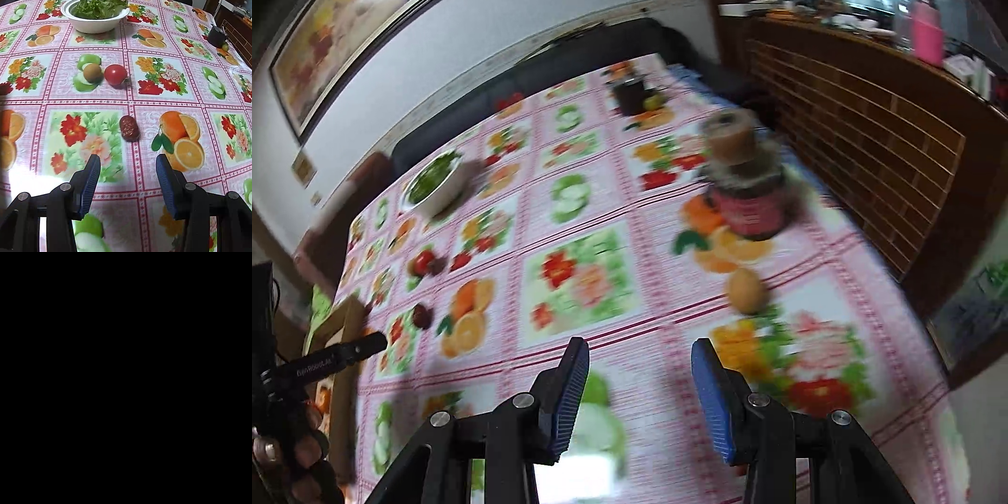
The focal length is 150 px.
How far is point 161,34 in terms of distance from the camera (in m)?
0.318

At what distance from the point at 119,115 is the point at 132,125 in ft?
0.104

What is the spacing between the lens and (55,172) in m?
0.149

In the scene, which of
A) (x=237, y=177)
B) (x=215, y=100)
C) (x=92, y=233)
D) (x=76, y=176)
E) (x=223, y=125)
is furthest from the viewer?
(x=215, y=100)

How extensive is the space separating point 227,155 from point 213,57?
0.260m

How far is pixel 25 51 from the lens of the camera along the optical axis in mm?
226

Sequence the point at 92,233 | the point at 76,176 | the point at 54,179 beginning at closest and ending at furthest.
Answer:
1. the point at 76,176
2. the point at 92,233
3. the point at 54,179

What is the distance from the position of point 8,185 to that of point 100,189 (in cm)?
11.3

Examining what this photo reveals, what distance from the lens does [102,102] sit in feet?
0.658

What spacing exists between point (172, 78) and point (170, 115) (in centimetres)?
8.2

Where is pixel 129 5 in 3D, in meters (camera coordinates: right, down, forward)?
(0.008, -0.346, 0.328)

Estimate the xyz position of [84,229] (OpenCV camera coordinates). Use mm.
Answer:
(-43, 108, 125)

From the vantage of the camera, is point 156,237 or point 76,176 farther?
point 156,237

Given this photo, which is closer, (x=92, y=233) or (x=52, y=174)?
(x=92, y=233)

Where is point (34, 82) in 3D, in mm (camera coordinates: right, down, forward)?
(-145, -66, 198)

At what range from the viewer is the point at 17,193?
0.127m

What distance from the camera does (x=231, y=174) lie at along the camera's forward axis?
0.575 ft

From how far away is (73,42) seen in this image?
0.252m

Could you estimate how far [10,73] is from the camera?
0.652 feet

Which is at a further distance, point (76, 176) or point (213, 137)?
point (213, 137)

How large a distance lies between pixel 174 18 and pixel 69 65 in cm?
36.1

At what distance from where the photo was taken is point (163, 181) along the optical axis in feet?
0.314

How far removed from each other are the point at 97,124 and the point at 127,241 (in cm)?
14.3
